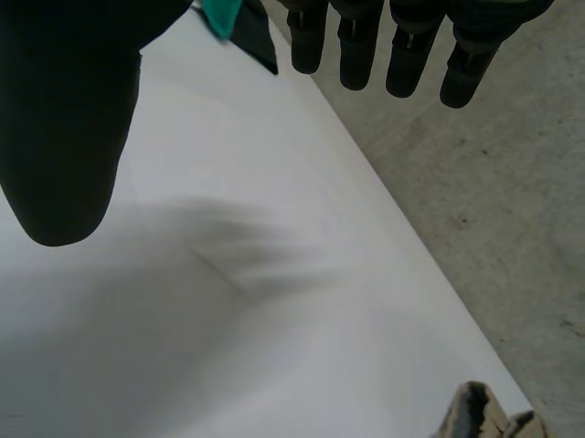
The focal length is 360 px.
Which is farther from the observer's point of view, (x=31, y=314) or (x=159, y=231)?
(x=159, y=231)

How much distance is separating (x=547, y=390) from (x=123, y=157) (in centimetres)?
63.7

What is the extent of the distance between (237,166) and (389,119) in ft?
1.558

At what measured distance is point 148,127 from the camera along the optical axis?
24.7cm

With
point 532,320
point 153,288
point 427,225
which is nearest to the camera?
point 153,288

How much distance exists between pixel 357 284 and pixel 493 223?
1.185 feet

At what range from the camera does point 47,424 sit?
4.50 inches

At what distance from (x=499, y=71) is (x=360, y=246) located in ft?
1.387

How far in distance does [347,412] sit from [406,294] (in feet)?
0.718

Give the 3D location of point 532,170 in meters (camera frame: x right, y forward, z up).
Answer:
(0.374, 0.549, 0.071)

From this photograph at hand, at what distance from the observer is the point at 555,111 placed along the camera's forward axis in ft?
1.760

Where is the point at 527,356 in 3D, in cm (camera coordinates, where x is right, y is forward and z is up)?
(36.0, 53.8, -21.2)

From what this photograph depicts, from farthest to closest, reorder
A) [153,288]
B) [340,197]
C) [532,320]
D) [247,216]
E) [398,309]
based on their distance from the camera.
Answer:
[532,320] → [340,197] → [398,309] → [247,216] → [153,288]

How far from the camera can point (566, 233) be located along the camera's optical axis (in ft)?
1.707

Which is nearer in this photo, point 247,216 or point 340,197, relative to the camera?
point 247,216

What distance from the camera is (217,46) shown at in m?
0.440

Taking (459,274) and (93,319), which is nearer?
(93,319)

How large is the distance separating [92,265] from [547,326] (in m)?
0.612

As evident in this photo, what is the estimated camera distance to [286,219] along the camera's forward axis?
309 mm

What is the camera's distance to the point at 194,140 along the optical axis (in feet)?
0.914

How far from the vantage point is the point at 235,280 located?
21.9 centimetres

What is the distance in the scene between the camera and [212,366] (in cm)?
17.1

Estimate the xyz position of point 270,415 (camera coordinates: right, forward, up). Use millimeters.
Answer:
(-10, 178, -99)
